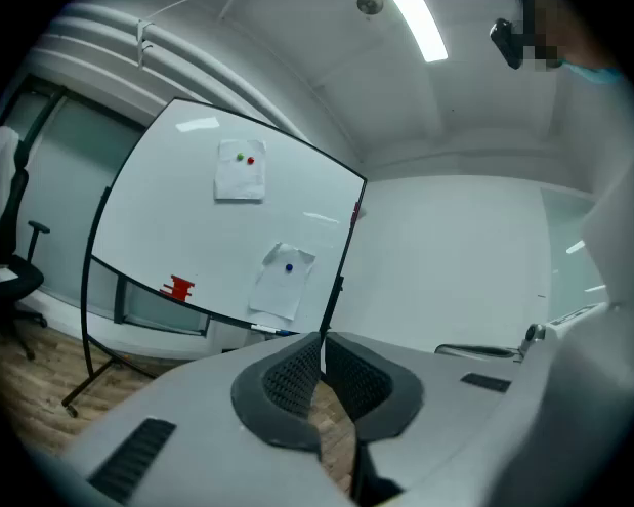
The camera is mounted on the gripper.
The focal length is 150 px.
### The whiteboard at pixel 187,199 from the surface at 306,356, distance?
71.5 centimetres

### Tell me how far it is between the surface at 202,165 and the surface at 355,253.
Close to 157.5 centimetres.

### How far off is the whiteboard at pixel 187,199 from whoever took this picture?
Looks like 49.9 centimetres.

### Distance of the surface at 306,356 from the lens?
8.2 centimetres.

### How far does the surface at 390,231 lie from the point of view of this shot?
Close to 152.4 centimetres.

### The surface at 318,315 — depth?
Looks like 68.3 centimetres.

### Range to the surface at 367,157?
223.6 centimetres or so.

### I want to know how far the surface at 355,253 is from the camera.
Maybe 173.4 centimetres.

